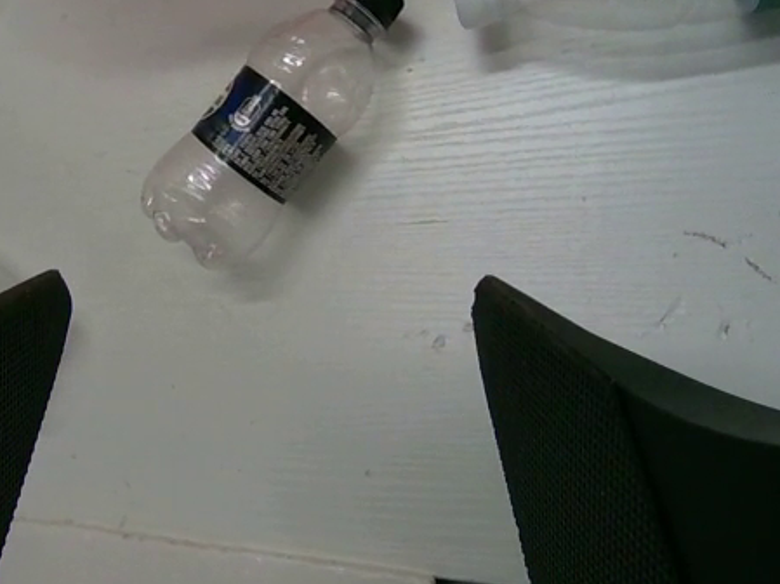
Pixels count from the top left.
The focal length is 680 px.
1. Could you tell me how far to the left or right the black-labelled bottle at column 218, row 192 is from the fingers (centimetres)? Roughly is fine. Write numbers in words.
Three centimetres to the left.
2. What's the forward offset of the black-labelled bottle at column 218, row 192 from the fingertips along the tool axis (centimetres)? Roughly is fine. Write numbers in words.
Twelve centimetres.
